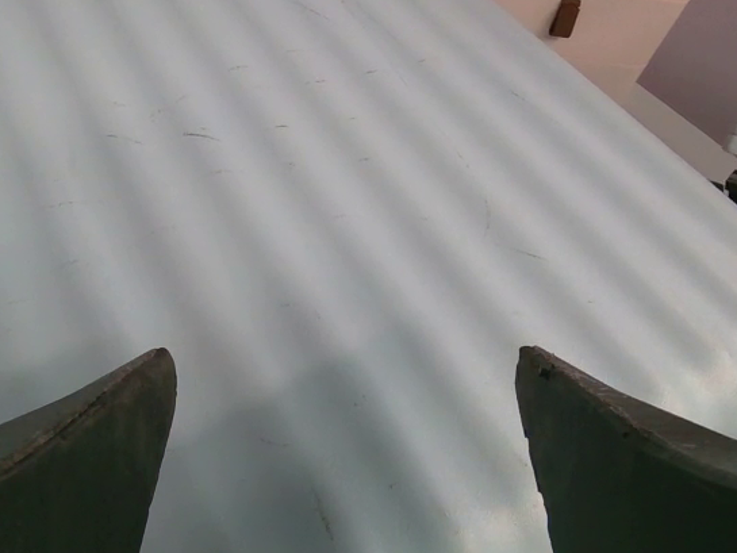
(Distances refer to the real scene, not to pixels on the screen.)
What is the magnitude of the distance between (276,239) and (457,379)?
0.270 ft

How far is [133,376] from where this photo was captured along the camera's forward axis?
12.0 centimetres

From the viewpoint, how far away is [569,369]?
0.399 ft

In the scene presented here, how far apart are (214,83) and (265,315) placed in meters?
0.121

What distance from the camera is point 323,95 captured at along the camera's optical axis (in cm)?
26.5

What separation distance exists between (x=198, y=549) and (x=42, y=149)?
0.160 meters

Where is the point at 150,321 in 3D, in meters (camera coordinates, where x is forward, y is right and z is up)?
(0.188, -0.071, -0.015)

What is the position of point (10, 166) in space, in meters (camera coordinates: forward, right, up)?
(0.212, -0.134, 0.041)

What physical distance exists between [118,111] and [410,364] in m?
0.158

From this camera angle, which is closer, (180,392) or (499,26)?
(180,392)

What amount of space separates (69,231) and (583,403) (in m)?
0.177

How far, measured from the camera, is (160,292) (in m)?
0.194

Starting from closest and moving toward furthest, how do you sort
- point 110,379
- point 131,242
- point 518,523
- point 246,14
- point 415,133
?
point 110,379 < point 518,523 < point 131,242 < point 415,133 < point 246,14

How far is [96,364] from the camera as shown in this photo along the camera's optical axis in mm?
177

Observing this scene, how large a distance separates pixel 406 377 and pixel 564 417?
8.0 centimetres

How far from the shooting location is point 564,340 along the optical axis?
0.209m

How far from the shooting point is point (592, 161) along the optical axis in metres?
0.268

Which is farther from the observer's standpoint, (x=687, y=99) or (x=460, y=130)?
(x=687, y=99)

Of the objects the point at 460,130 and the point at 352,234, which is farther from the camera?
the point at 460,130

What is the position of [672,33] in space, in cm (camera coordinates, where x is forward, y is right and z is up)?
(79.5, 40.9, 32.7)

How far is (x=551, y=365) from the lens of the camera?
0.414 ft

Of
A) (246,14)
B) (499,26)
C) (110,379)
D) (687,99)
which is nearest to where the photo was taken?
(110,379)

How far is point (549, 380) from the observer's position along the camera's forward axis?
0.411 feet
